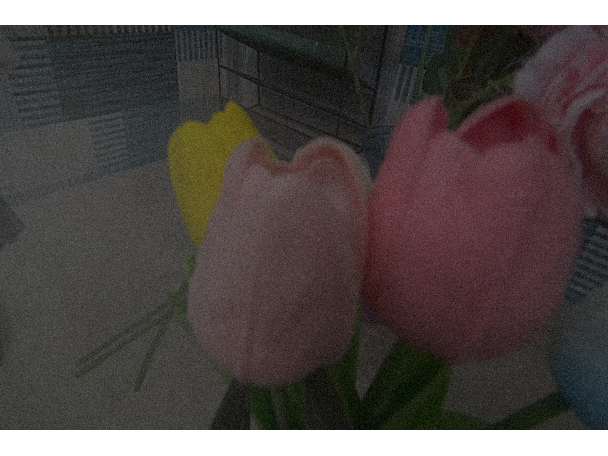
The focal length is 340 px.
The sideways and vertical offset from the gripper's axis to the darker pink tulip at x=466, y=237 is 2.9 centimetres to the right and 5.9 centimetres up.
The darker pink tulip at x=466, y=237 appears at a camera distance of 5.4 centimetres.
